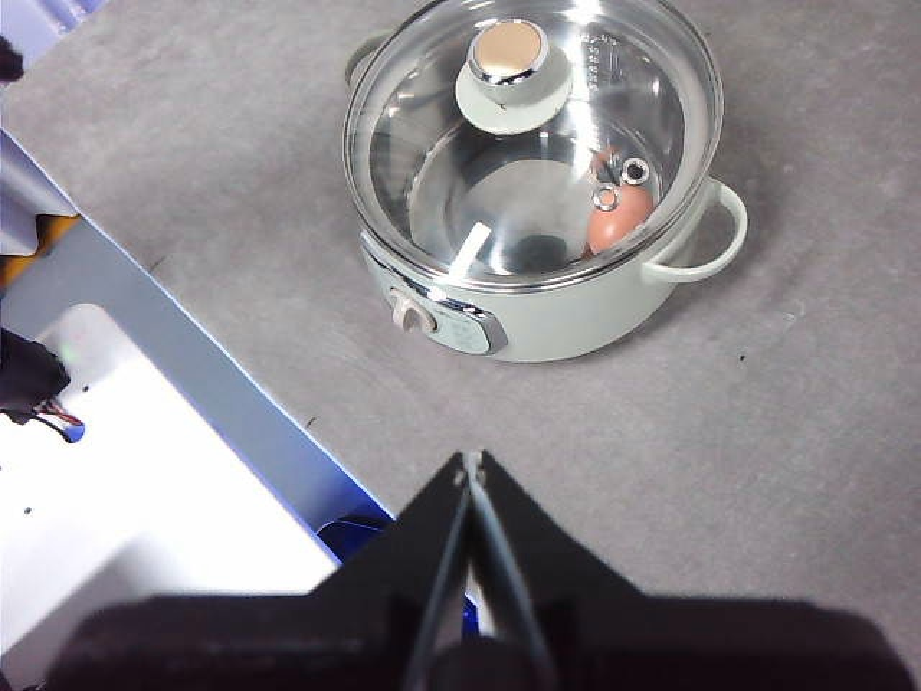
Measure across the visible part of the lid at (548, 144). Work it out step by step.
True span ≈ 23.7 cm
Endpoints: (344, 144), (715, 144)
Span in the image = 715 - 344 = 371 px
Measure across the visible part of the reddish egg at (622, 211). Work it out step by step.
True span ≈ 5.4 cm
Endpoints: (589, 241), (646, 191)
Span in the image = √((646 - 589)² + (241 - 191)²) = 76 px
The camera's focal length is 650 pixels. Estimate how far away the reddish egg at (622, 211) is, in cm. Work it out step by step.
Depth = focal length × true span / span in the image = 650 × 5.4 / 76 = 46.2 cm
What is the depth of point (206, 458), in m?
0.51
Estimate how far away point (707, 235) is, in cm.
51.6
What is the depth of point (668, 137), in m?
0.44
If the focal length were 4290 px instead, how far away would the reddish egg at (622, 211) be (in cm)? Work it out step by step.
Depth = focal length × true span / span in the image = 4290 × 5.4 / 76 = 304.8 cm
